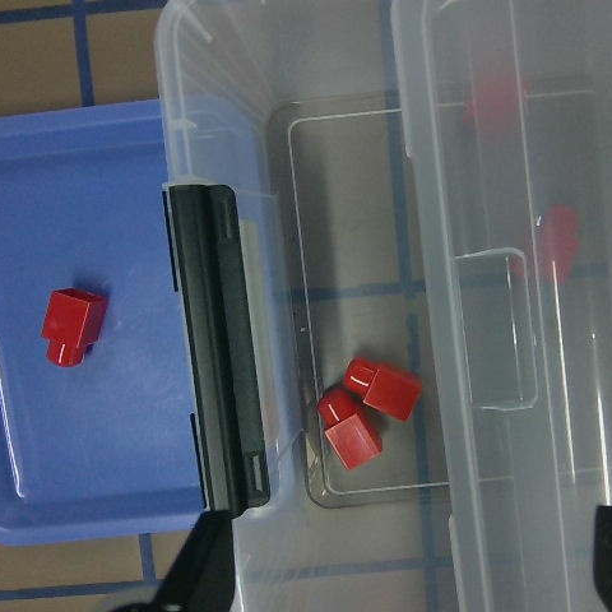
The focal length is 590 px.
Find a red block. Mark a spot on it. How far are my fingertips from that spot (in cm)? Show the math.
Where the fingertips would meet: at (410, 520), depth: about 16.0 cm
Red block: at (390, 389), depth: about 44.0 cm
Forward = object depth - fingertip depth = 44.0 - 16.0 = 28.0 cm
Right of the fingertips: about 0.7 cm
Down from the fingertips: about 0.3 cm
Straight-line distance = sqrt(forward^2 + right^2 + down^2) = sqrt(28.0^2 + 0.7^2 + 0.3^2) = 28.0 cm
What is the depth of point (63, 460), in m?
0.485
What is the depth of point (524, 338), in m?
0.471
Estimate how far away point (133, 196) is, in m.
0.463
